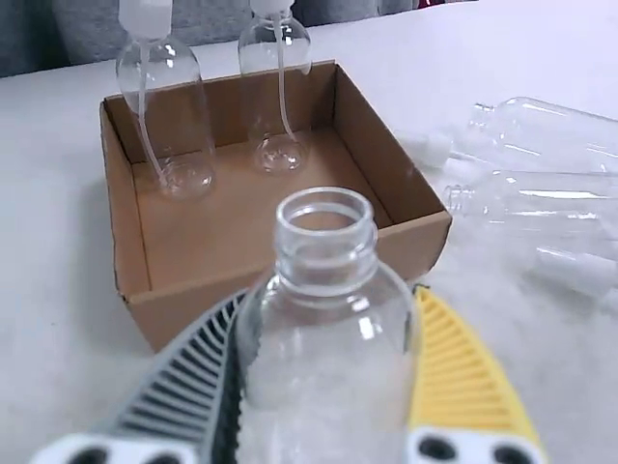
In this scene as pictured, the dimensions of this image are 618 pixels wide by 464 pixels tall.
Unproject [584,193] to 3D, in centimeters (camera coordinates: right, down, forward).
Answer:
(18.8, -2.7, 29.9)

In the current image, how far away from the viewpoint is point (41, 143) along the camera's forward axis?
0.322 metres

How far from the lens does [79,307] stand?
9.27 inches

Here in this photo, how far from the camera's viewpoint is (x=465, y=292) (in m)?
0.246

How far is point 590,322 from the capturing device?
0.771 feet

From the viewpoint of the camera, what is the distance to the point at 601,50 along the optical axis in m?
0.427

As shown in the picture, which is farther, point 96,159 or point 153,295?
point 96,159

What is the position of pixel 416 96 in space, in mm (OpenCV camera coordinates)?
(90, -115, 367)

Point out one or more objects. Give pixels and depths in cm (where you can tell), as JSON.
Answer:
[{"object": "cardboard box", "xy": [130, 243], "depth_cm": 22.6}, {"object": "clear bottle", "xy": [324, 318]}]

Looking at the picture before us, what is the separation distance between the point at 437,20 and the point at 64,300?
42.9 centimetres

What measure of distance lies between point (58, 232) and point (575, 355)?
0.299 m

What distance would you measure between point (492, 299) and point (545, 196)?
9.9 centimetres

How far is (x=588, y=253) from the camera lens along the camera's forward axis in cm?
26.5

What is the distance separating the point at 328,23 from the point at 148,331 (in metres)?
0.375

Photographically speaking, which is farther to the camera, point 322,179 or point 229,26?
point 229,26

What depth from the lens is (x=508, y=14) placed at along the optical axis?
0.467 metres

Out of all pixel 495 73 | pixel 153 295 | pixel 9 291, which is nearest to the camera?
pixel 153 295

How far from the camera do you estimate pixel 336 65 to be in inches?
11.71
